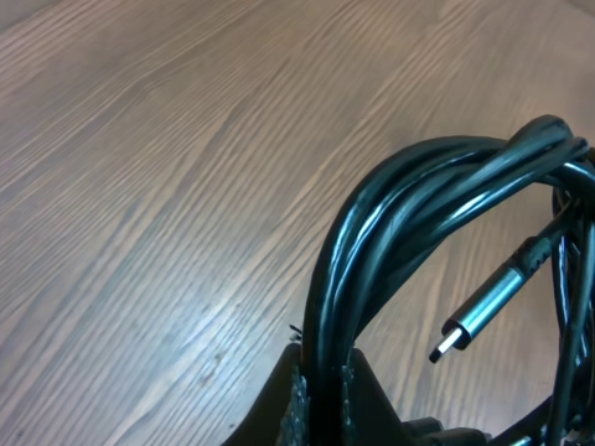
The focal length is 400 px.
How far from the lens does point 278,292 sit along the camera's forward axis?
366 mm

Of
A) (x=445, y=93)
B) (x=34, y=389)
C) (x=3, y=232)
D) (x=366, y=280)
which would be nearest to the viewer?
(x=366, y=280)

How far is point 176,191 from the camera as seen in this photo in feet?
1.31

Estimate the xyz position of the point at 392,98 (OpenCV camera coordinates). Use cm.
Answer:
(12.2, -15.9, 50.7)

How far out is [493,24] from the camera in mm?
624

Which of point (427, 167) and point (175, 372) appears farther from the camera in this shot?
point (175, 372)

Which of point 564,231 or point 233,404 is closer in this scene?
point 564,231

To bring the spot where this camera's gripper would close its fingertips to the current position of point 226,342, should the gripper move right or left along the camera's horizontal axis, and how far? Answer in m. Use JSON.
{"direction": "left", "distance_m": 0.065}

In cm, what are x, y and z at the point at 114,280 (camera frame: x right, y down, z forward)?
(-15.3, 4.9, 35.2)

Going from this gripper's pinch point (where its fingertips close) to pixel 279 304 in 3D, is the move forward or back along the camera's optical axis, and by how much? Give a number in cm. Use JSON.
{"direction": "forward", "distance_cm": 26.6}

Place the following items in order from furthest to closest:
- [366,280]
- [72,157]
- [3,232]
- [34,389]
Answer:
[72,157]
[3,232]
[34,389]
[366,280]

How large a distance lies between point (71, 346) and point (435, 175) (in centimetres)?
33.2

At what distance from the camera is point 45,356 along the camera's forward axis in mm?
318

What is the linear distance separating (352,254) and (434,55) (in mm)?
572

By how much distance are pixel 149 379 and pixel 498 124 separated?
49.8cm

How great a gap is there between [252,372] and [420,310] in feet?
0.54

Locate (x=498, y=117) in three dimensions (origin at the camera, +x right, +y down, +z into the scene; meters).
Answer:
(0.272, -0.143, 0.522)

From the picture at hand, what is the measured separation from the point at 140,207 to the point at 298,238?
0.15 metres

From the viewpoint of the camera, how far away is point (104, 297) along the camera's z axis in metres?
0.34

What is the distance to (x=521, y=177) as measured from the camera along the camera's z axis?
80 mm

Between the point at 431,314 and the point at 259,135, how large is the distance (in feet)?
0.85

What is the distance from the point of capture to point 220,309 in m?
0.35

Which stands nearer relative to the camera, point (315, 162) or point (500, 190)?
point (500, 190)

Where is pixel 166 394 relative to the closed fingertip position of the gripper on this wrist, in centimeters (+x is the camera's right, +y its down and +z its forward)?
(-10.6, 9.8, 22.1)

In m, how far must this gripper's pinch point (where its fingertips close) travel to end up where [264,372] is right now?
0.26

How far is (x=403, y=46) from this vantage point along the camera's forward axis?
1.835 feet

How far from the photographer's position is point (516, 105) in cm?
53.8
